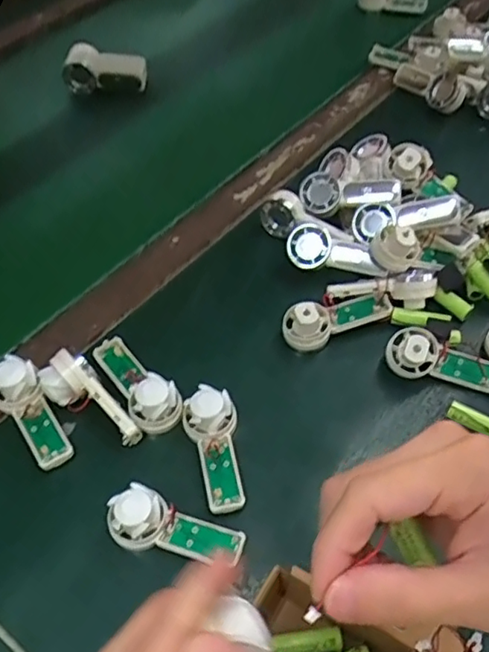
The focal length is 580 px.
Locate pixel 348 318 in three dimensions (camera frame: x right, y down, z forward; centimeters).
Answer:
(9.0, -0.5, 49.9)

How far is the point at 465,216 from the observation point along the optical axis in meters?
0.55

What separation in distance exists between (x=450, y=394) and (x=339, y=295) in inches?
4.90

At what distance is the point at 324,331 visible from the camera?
0.48 m

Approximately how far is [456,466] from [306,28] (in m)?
0.89

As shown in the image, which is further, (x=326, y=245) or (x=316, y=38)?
(x=316, y=38)

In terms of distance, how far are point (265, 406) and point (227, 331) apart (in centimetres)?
7.4

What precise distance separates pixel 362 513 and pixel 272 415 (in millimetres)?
313

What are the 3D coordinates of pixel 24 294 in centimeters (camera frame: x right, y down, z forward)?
(-28.7, -3.9, 78.7)

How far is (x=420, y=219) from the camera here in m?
0.52

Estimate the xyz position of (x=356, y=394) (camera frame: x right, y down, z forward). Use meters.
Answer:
(0.096, 0.060, 0.495)

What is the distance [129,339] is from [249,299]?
0.11m

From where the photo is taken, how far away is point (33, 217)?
776mm

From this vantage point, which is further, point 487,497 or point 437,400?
point 437,400

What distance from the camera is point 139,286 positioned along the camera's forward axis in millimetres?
559

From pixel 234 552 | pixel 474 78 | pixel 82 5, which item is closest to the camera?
pixel 234 552

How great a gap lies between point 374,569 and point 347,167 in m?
0.45

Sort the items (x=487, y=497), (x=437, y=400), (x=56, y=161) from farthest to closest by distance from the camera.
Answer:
(x=56, y=161)
(x=437, y=400)
(x=487, y=497)

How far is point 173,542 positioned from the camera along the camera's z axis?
15.10 inches

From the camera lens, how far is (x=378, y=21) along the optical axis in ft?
2.67

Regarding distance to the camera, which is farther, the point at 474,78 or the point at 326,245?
the point at 474,78

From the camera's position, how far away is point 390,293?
496 mm

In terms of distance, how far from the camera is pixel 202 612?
195 millimetres
